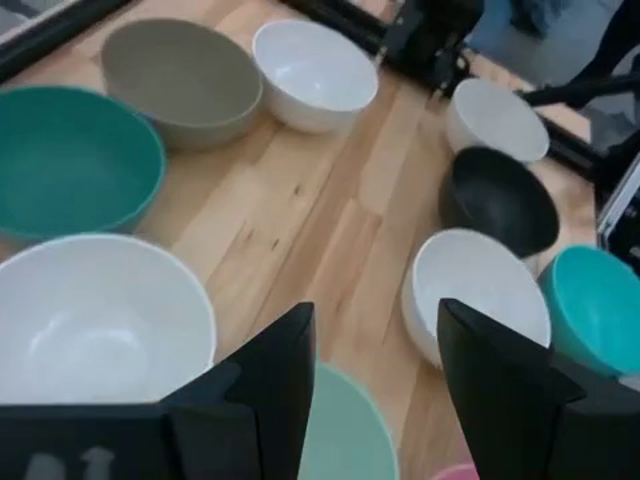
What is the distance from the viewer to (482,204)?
552mm

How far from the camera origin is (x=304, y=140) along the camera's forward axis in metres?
0.530

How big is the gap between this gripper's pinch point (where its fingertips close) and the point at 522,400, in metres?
0.047

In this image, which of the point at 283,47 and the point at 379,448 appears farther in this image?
the point at 283,47

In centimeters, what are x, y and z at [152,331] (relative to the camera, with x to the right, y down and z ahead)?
(-13.4, 7.3, 34.9)

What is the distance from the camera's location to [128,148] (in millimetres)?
385

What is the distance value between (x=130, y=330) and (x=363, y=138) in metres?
0.369

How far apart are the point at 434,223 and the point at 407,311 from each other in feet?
0.546

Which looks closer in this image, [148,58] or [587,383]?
[587,383]

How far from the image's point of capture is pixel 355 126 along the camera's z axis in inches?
22.71

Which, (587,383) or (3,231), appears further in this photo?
(3,231)

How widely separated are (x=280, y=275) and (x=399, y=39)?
1.418 ft

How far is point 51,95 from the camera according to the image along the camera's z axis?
0.368m

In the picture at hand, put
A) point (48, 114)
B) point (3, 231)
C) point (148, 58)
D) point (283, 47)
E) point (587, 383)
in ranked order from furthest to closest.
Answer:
point (283, 47)
point (148, 58)
point (48, 114)
point (3, 231)
point (587, 383)

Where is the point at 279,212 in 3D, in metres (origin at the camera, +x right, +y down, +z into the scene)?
(-0.043, -0.029, 0.462)

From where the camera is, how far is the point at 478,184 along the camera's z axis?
54.8 centimetres

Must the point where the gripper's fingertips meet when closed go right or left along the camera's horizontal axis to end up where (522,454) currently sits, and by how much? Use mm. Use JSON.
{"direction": "right", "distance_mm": 18}

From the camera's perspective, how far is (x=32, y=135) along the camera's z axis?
1.223 feet

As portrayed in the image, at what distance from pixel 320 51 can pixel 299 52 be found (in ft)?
0.093

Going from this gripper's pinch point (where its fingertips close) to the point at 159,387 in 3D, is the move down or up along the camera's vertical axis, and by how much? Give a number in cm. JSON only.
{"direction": "down", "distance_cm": 9.2}

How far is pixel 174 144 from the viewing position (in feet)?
1.370

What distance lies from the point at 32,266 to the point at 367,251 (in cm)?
30.5

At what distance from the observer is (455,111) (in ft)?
1.860

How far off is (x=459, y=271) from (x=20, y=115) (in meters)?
0.424

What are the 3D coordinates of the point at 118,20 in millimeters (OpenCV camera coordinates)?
(-244, -265, 528)

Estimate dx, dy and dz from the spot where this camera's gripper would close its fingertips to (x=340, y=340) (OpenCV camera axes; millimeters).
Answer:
(6, 75, 299)

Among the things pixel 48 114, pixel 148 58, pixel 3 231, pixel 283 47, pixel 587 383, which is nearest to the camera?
pixel 587 383
